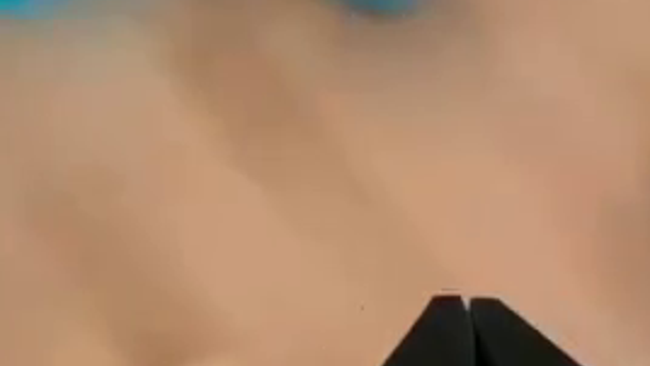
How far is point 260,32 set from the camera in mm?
401

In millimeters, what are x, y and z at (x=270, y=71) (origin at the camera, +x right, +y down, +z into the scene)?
(-26, -55, 394)

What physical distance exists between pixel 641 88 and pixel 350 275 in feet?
0.58

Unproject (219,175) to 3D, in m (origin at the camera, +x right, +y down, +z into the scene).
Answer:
(-0.049, -0.003, 0.378)

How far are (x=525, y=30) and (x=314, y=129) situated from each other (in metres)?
0.12

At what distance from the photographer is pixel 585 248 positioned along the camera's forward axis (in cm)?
36.4

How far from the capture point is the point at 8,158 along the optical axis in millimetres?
383

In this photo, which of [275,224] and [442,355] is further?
[275,224]

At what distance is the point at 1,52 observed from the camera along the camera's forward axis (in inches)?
15.75

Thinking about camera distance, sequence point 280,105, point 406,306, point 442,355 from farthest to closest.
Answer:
1. point 280,105
2. point 406,306
3. point 442,355

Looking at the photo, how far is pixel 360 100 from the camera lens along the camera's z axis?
388 millimetres

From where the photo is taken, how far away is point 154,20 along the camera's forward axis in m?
0.40

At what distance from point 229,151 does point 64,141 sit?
0.08 metres

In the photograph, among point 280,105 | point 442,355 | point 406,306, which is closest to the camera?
point 442,355

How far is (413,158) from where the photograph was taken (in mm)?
379

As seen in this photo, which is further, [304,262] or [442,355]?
[304,262]

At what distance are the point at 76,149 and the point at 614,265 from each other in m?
0.26

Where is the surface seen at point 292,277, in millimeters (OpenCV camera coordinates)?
(-14, 43, 363)

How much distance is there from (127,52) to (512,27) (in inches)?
7.61

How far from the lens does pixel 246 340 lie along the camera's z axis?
0.35 m

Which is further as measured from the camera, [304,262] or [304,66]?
[304,66]

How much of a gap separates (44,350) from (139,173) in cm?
8.9

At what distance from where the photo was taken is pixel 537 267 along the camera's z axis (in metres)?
0.36
